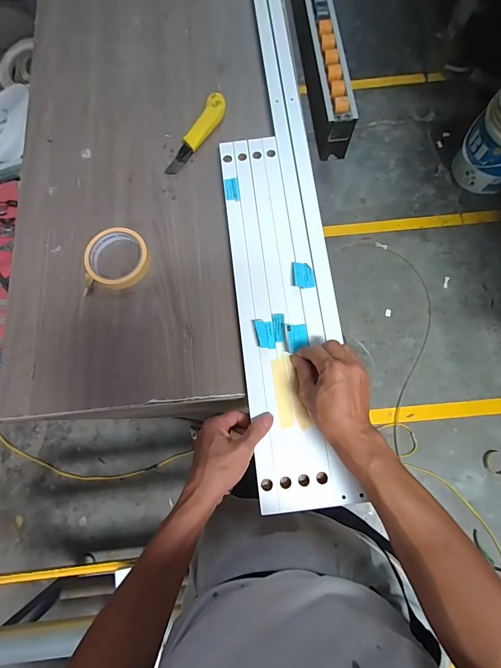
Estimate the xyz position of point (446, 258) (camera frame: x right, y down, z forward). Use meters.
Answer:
(0.882, -0.341, 1.446)

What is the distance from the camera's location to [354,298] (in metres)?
1.432

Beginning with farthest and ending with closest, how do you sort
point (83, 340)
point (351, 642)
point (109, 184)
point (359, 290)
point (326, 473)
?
point (359, 290)
point (109, 184)
point (83, 340)
point (326, 473)
point (351, 642)

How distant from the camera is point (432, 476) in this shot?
4.058ft

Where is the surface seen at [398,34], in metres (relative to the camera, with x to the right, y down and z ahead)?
(0.779, -1.582, 1.696)

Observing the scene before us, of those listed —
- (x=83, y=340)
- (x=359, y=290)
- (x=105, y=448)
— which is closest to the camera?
(x=83, y=340)

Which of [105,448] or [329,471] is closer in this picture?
[329,471]

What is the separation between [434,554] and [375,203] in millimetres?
1546

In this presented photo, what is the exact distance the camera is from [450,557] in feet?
0.889

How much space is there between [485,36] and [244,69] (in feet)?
5.714

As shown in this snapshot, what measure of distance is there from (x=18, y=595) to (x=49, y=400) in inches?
50.43

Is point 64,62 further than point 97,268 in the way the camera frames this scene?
Yes

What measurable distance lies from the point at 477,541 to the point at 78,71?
1784 mm

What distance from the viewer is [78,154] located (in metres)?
0.564

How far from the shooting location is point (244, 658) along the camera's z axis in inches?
9.21

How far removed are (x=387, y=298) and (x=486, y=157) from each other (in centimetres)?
68.9

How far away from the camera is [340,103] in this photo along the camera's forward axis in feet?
1.897

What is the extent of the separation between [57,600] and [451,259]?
1937 millimetres

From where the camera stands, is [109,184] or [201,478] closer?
[201,478]

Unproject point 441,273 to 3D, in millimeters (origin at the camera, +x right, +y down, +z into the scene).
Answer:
(852, -269, 1432)

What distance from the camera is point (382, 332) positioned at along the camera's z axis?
1.396 meters

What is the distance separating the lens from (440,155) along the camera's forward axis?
1.582m

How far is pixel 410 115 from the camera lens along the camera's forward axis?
1.644 metres
